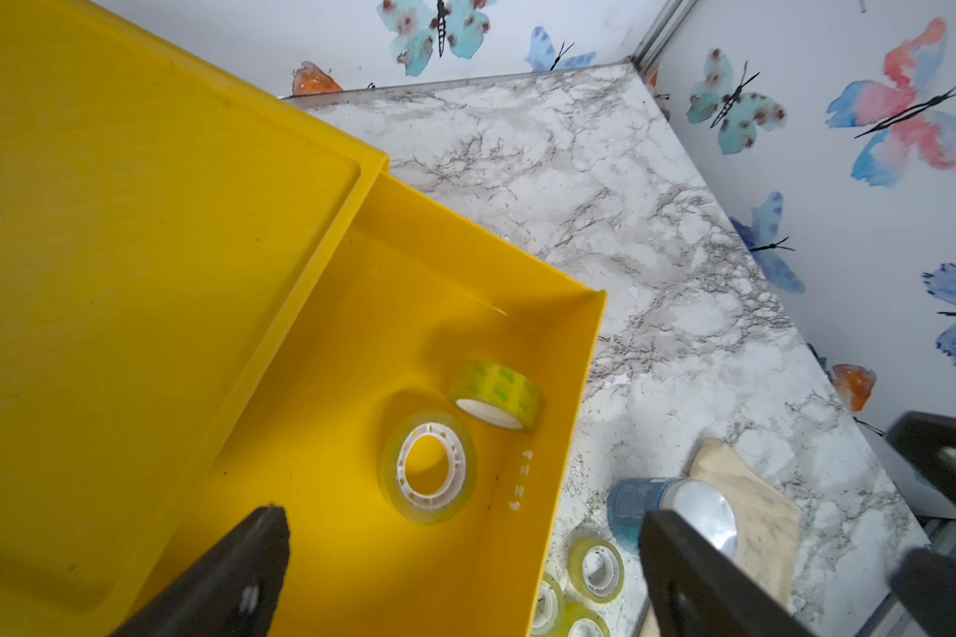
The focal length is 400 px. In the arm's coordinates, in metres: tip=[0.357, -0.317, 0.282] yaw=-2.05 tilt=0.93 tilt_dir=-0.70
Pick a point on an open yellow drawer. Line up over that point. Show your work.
Open yellow drawer: pixel (577, 381)
Spot straight below the gripper: (402, 511)
Gap right in the picture ≈ 0.070 m
Gap up in the picture ≈ 0.051 m
Picture right, in the arm's axes = (cos(yaw), sin(yaw)) = (cos(-2.05), sin(-2.05)) = (-0.461, -0.887)
Picture up, in the arm's axes = (-sin(yaw), cos(yaw)) = (0.887, -0.461)
Move = gap right · picture right + gap up · picture up = 0.070 · (-0.461, -0.887) + 0.051 · (0.887, -0.461) = (0.013, -0.086) m
Target = tip + move = (0.357, -0.317) + (0.013, -0.086) = (0.370, -0.403) m
Distance to move = √(0.013² + (-0.086)²) = 0.087 m
Lined up before moving (within 0.02 m)? 0.087 ≥ 0.02, so no
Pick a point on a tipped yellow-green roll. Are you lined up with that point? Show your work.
Tipped yellow-green roll: pixel (495, 394)
Spot straight below the gripper: (402, 511)
Gap right in the picture ≈ 0.037 m
Gap up in the picture ≈ 0.046 m
Picture right, in the arm's axes = (cos(yaw), sin(yaw)) = (cos(-2.05), sin(-2.05)) = (-0.461, -0.887)
Picture up, in the arm's axes = (-sin(yaw), cos(yaw)) = (0.887, -0.461)
Move = gap right · picture right + gap up · picture up = 0.037 · (-0.461, -0.887) + 0.046 · (0.887, -0.461) = (0.024, -0.054) m
Target = tip + move = (0.357, -0.317) + (0.024, -0.054) = (0.381, -0.371) m
Distance to move = √(0.024² + (-0.054)²) = 0.059 m
Lined up (within 0.02 m)? 0.059 ≥ 0.02, so no
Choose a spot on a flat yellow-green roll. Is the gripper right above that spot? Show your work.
Flat yellow-green roll: pixel (428, 465)
Spot straight below the gripper: (402, 511)
Gap right in the picture ≈ 0.013 m
Gap up in the picture ≈ 0.019 m
Picture right, in the arm's axes = (cos(yaw), sin(yaw)) = (cos(-2.05), sin(-2.05)) = (-0.461, -0.887)
Picture up, in the arm's axes = (-sin(yaw), cos(yaw)) = (0.887, -0.461)
Move = gap right · picture right + gap up · picture up = 0.013 · (-0.461, -0.887) + 0.019 · (0.887, -0.461) = (0.011, -0.020) m
Target = tip + move = (0.357, -0.317) + (0.011, -0.020) = (0.368, -0.337) m
Distance to move = √(0.011² + (-0.020)²) = 0.023 m
Lined up (within 0.02 m)? 0.023 ≥ 0.02, so no
